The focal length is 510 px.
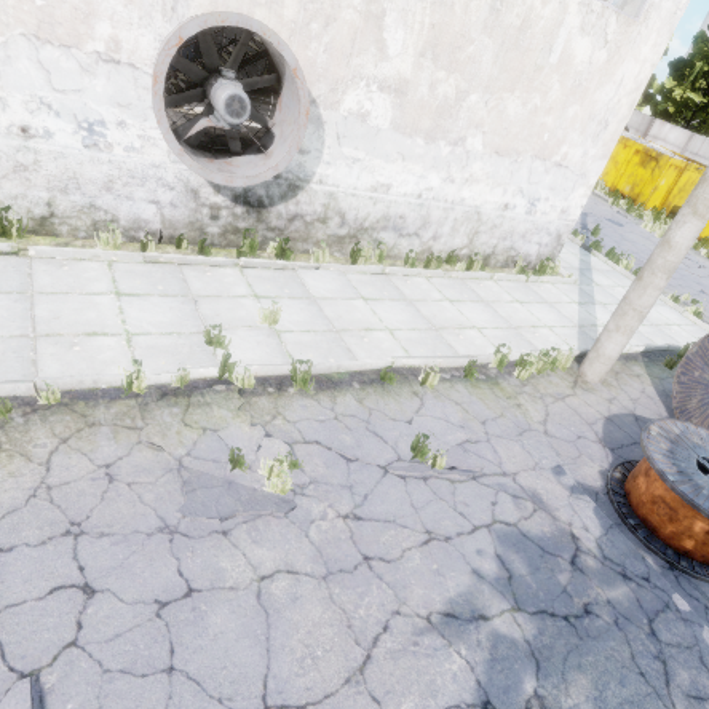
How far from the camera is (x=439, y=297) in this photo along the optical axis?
34.3 ft

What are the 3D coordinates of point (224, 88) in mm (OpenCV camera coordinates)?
(-1796, -3704, 7804)

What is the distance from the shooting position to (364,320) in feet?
29.1

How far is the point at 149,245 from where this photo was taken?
8720 millimetres

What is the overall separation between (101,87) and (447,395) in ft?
21.1

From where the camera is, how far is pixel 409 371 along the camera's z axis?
7.88 metres

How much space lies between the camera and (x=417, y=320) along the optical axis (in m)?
9.38

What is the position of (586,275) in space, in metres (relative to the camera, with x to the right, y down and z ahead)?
(6.68, -2.20, 14.44)

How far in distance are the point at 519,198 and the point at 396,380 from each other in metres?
6.69

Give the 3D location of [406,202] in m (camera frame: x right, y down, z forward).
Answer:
(1.11, -3.05, 10.74)

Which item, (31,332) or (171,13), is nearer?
(31,332)

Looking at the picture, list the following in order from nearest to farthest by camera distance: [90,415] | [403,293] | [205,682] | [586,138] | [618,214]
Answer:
[205,682] < [90,415] < [403,293] < [586,138] < [618,214]

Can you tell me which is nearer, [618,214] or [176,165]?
[176,165]

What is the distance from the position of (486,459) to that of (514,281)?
6975 millimetres

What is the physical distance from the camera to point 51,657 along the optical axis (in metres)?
3.60

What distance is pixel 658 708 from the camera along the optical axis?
13.8 ft

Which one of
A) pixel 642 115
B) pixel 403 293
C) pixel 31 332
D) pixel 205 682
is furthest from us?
pixel 642 115

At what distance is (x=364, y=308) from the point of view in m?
9.21

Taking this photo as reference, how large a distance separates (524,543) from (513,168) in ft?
28.3

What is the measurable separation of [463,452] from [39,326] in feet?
18.1

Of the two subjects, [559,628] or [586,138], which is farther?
[586,138]

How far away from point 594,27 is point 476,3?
2.85 meters

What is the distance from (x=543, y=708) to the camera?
13.1ft
